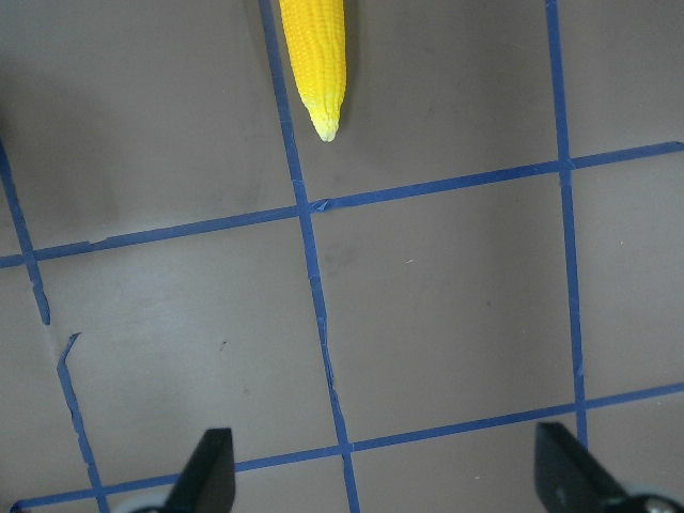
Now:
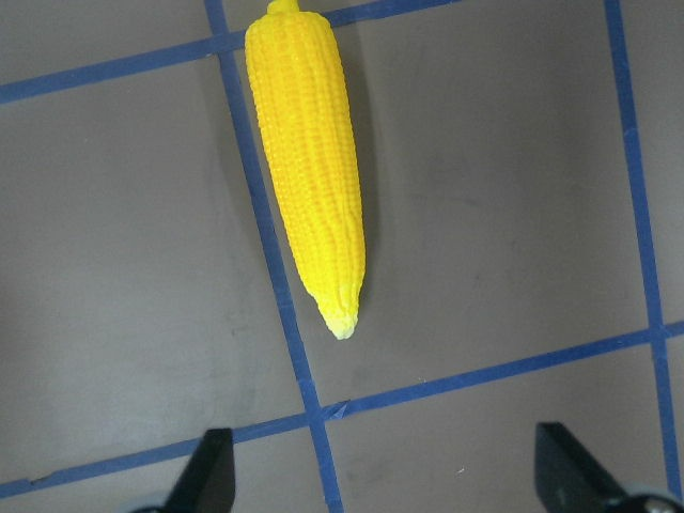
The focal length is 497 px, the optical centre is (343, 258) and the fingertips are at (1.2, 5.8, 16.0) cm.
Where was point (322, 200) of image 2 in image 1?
[316, 24]
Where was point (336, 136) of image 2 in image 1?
out of view
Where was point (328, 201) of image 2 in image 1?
[320, 25]
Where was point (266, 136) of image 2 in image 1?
out of view
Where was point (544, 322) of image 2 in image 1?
[478, 148]
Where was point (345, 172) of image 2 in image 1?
[334, 6]
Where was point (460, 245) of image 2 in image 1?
[418, 83]
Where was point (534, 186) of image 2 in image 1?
[476, 41]
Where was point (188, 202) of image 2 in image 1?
[218, 34]
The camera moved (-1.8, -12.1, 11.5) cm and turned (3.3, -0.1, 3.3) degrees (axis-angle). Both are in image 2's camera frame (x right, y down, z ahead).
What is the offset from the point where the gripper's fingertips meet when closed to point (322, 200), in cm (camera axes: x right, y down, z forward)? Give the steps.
In image 1: (316, 24)
Lens distortion: small
Without the rotation = (316, 24) rotated by (-3.3, 0.1, -3.3) degrees = (305, 60)
Parallax in y = 60 - 200 = -140 px
Pixels from centre = 60 - 258 = -198 px
Depth = (focal length * move down - pixels from centre * move ahead) / parallax = (497 * (-12.1) - (-198) * 11.5) / (-140) = (-6013.7 - (-2277)) / (-140) = -3736.7 / (-140) = 26.7 cm
Right of the camera = (x - centre x) * depth / focal length = (322 - 343) * 26.7 / 497 = -1.1 cm
Down from the camera = (y - centre y) * depth / focal length = (200 - 258) * 26.7 / 497 = -3.1 cm
Offset = (right, down, depth) - fingertips = (-1.1, -3.1, 26.7) - (1.2, 5.8, 16.0) = (-2.3, -8.9, 10.7) cm
Would the fingertips close on that exact spot? no
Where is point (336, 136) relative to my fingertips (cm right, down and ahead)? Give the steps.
In image 1: out of view, so can't triangulate
Estimated depth ≈ 26.6 cm
Right of the camera = (x - centre x) * depth / focal length = (336 - 343) * 26.6 / 497 = -0.4 cm
Down from the camera = (y - centre y) * depth / focal length = (136 - 258) * 26.6 / 497 = -6.5 cm
Offset = (right, down, depth) - fingertips = (-0.4, -6.5, 26.6) - (1.2, 5.8, 16.0) = (-1.6, -12.3, 10.6) cm
Would the fingertips close on that exact spot? no
